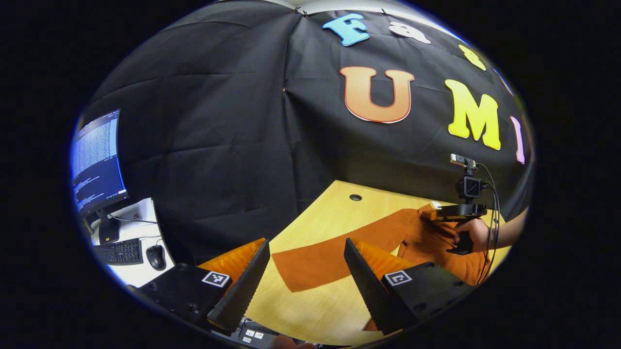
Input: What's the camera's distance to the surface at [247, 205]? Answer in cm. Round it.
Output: 65
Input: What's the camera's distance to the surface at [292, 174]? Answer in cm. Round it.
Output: 75
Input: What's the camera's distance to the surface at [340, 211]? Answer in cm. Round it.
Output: 50
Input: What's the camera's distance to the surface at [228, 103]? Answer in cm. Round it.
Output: 50
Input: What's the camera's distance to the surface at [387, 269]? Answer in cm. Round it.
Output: 8
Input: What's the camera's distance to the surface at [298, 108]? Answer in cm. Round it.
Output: 64
